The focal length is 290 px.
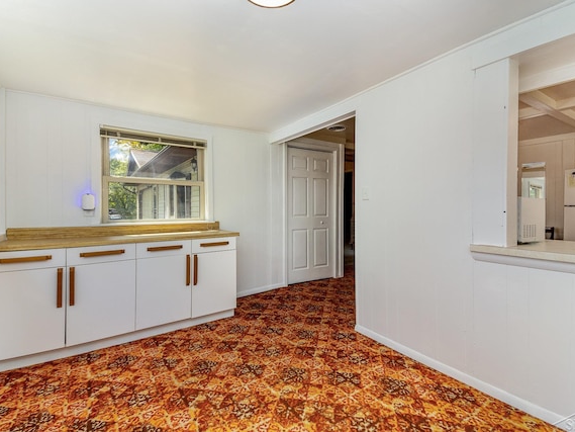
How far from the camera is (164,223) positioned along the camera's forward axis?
335 cm

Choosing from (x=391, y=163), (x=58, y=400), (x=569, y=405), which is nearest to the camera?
(x=569, y=405)

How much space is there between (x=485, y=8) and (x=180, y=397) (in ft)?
9.22

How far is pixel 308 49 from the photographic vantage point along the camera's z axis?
1.90 meters

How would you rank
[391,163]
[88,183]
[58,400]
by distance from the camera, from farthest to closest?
[88,183] → [391,163] → [58,400]

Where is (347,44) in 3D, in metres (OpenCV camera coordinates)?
(0.38, -1.10, 1.83)

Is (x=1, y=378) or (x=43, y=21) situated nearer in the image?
(x=43, y=21)

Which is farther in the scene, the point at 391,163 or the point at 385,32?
the point at 391,163

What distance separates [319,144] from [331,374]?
3.40 m

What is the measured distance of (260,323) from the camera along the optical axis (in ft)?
9.67

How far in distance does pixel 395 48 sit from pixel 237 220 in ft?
8.75

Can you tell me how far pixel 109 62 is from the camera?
2065 mm

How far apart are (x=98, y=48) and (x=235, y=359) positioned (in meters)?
2.40

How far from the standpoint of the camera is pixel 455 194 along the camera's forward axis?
195 centimetres

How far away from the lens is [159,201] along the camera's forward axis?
3.39 m

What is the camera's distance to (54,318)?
2.19m

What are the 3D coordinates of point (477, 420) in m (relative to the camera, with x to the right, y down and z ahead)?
(1.03, 1.11, 1.55)

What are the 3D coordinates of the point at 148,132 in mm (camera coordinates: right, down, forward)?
(-1567, -942, 3212)

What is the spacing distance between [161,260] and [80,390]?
43.2 inches

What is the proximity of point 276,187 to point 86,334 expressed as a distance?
8.94 feet

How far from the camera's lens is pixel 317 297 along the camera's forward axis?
12.2 ft

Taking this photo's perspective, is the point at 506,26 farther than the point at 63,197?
No

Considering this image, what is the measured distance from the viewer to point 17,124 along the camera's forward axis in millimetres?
2554
